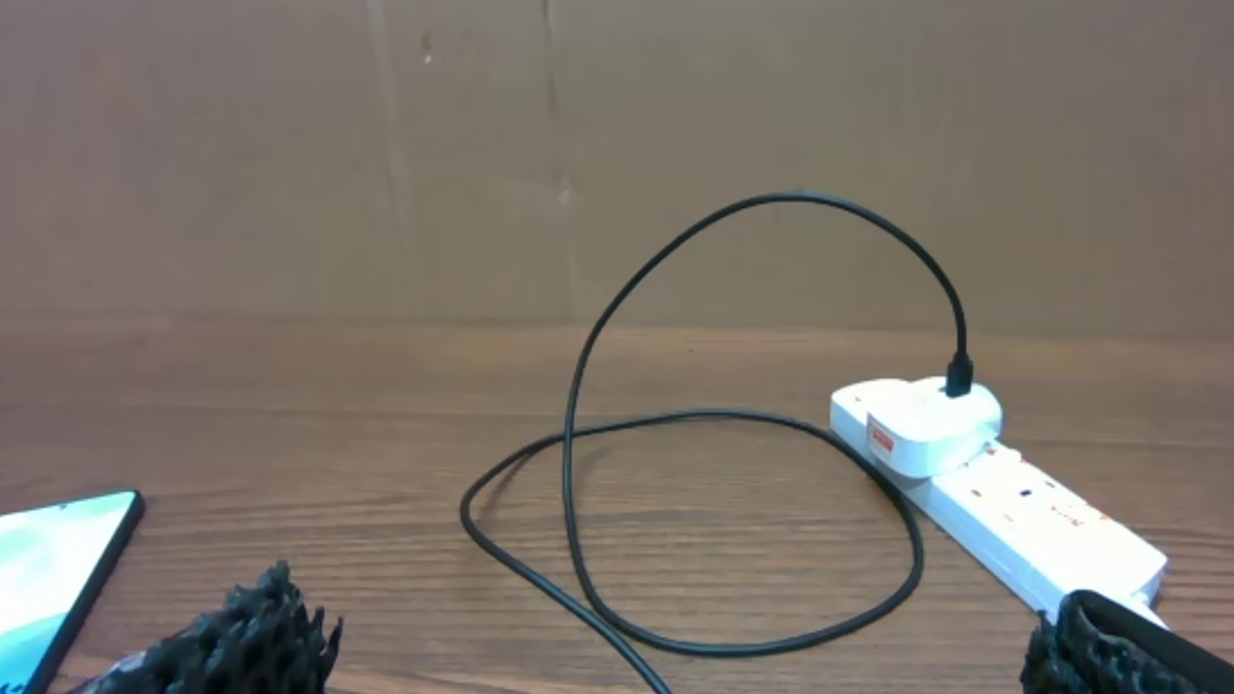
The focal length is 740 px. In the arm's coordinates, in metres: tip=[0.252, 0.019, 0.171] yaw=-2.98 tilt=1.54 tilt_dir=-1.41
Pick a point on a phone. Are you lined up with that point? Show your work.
Phone: pixel (51, 549)
Spot straight below the gripper: below the picture
Error right in the picture ≈ -0.339 m
Error up in the picture ≈ 0.221 m
Picture right, in the arm's axes = (cos(yaw), sin(yaw)) = (cos(-2.98), sin(-2.98)) = (-0.987, -0.161)
Picture up, in the arm's axes = (-sin(yaw), cos(yaw)) = (0.161, -0.987)
Move = error right · picture right + error up · picture up = -0.339 · (-0.987, -0.161) + 0.221 · (0.161, -0.987) = (0.370, -0.164) m
New position = tip + move = (0.252, 0.019) + (0.370, -0.164) = (0.622, -0.145) m
Length of the move = √(0.370² + (-0.164)²) = 0.405 m
Lined up (within 0.02 m)? 0.405 ≥ 0.02, so no
